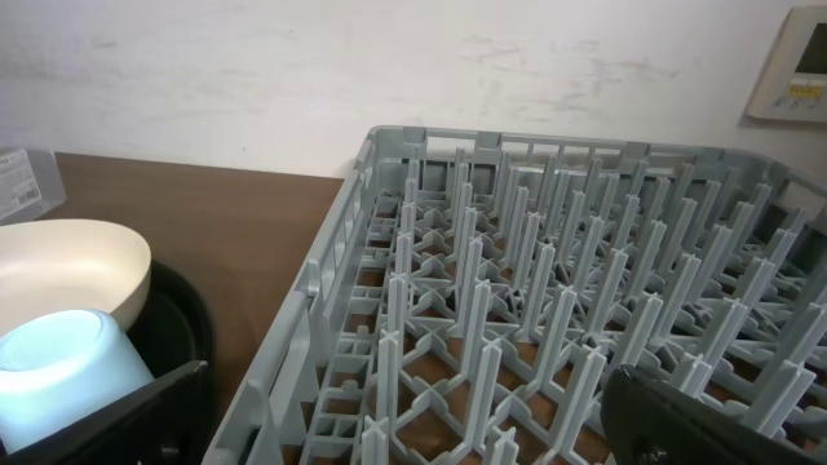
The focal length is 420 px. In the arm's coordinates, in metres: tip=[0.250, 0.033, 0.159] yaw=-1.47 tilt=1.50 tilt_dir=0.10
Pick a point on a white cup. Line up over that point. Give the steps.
White cup: at (73, 367)
Spot straight below the gripper: below the picture
Error right in the picture: about -0.161 m
Error up in the picture: about 0.078 m
Picture right, in the arm's axes = (cos(yaw), sin(yaw)) = (cos(-1.47), sin(-1.47)) = (0.101, -0.995)
Picture up, in the arm's axes = (-sin(yaw), cos(yaw)) = (0.995, 0.101)
Move = error right * picture right + error up * picture up = -0.161 * (0.101, -0.995) + 0.078 * (0.995, 0.101) = (0.061, 0.168) m
Goal = tip + move = (0.250, 0.033) + (0.061, 0.168) = (0.311, 0.201) m
Distance to move = sqrt(0.061^2 + 0.168^2) = 0.179 m
Already lined up (within 0.02 m)? 0.179 >= 0.02, so no
